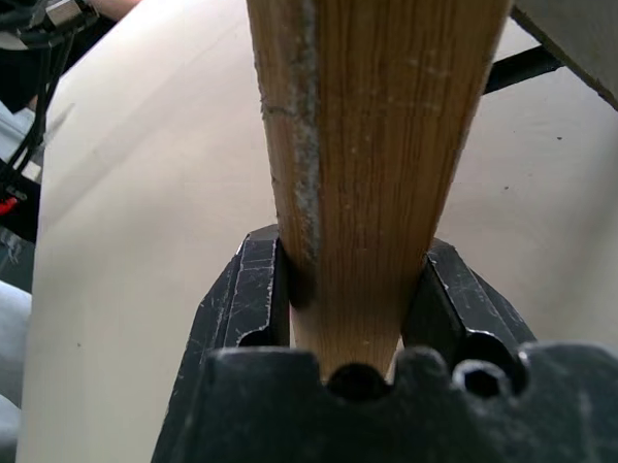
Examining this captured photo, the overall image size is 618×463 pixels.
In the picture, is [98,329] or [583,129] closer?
[583,129]

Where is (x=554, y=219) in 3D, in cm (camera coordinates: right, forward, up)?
(7.9, 13.0, 0.4)

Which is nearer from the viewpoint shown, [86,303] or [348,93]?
[348,93]

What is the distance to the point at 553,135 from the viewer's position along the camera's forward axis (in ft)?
0.47

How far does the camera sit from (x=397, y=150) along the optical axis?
6.1cm

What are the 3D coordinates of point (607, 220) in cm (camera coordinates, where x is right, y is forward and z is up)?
(9.1, 12.2, 0.3)

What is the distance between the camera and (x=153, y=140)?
33.4 centimetres

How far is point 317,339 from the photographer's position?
0.303ft

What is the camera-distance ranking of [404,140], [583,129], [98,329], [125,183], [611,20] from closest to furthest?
[404,140] → [611,20] → [583,129] → [98,329] → [125,183]

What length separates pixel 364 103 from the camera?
0.06 meters

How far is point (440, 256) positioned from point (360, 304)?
1.9 centimetres

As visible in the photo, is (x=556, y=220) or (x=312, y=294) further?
(x=556, y=220)

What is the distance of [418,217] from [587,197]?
9.3 cm

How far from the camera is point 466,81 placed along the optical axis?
6.0 centimetres

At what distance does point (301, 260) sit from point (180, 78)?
351mm

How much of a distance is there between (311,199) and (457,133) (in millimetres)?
24

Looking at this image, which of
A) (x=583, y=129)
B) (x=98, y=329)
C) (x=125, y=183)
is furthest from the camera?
(x=125, y=183)

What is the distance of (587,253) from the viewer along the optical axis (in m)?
0.12

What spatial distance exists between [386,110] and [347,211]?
1.6cm

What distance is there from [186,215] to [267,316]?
19.6cm

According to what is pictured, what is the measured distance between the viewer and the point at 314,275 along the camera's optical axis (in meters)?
0.08

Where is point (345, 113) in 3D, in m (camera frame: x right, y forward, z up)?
(0.005, 0.061, 0.018)

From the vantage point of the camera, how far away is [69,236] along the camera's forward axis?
0.32 metres
